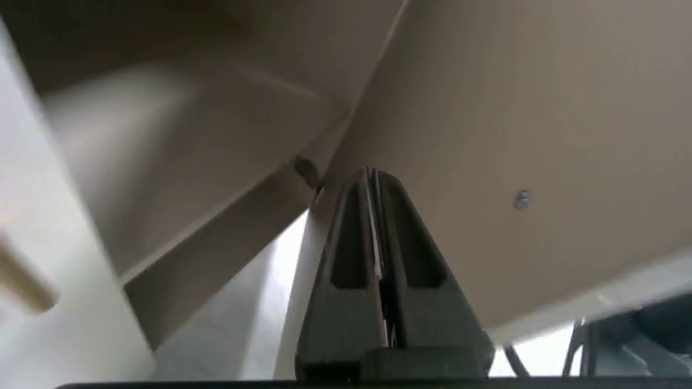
**Question:** I want to know how far the spot at (245, 287) is from the camera.
(1) 352 mm (2) 177 mm (3) 701 mm (4) 89 mm
**Answer:** (3) 701 mm

**Question:** I'd like the distance from the camera to the spot at (268, 360).
(1) 653 mm (2) 180 mm (3) 1242 mm (4) 343 mm
**Answer:** (1) 653 mm

**Question:** Compute the depth of the spot at (200, 329) in camera coordinates.
(1) 634 mm (2) 334 mm
**Answer:** (1) 634 mm

